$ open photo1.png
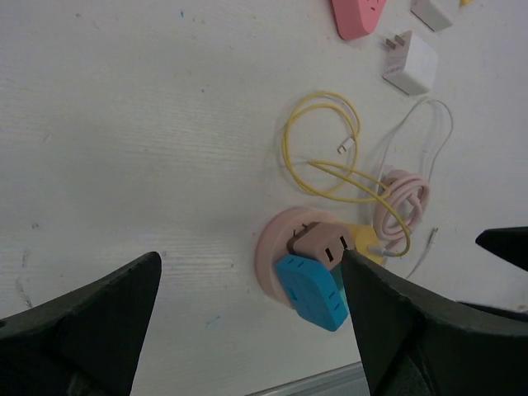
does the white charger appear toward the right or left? Right
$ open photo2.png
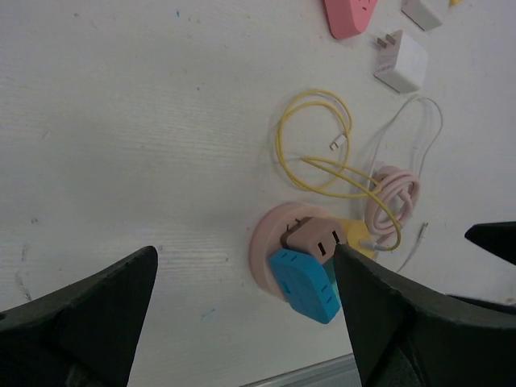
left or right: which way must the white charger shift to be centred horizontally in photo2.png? Left
